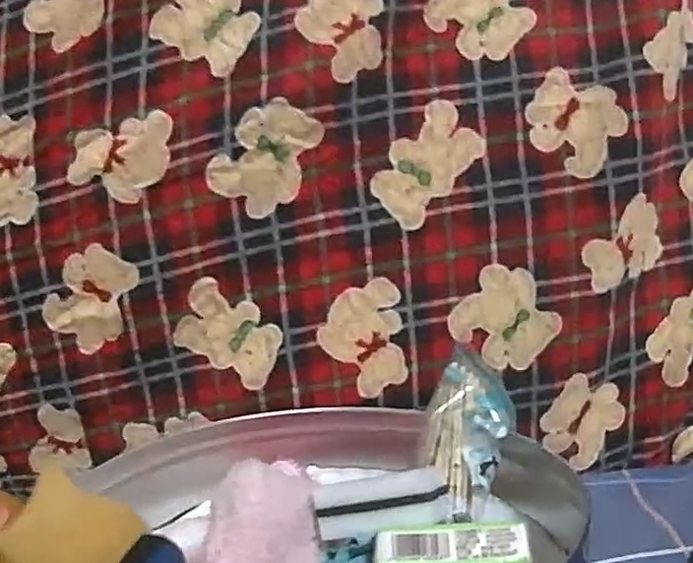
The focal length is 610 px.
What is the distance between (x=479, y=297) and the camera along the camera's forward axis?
0.397m

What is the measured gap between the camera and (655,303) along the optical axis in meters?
0.400

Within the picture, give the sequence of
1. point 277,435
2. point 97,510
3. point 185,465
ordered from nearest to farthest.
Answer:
point 97,510
point 185,465
point 277,435

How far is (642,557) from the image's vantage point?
0.957 feet

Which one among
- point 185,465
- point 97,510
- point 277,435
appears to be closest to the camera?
point 97,510

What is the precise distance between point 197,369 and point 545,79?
0.308 meters

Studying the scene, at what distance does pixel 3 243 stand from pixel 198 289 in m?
0.150

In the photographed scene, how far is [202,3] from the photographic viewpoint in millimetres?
367

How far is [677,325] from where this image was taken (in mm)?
399

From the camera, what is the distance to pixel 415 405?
1.342 ft

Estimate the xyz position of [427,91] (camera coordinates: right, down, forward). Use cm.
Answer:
(5.1, -12.8, 38.7)

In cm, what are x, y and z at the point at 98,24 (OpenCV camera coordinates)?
(-17.0, -17.7, 35.8)

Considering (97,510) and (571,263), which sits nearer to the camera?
(97,510)

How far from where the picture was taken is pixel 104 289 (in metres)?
0.388

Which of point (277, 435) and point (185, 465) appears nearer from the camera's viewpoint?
point (185, 465)

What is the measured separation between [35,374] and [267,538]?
9.41 inches

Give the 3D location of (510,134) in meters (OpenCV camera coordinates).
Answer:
(0.106, -0.100, 0.383)

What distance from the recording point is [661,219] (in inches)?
15.47

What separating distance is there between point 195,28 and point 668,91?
1.063ft

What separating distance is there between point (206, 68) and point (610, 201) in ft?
0.918

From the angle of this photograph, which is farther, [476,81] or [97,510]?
[476,81]

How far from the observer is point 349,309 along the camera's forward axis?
40.2 centimetres

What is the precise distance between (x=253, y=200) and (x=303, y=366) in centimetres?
11.6
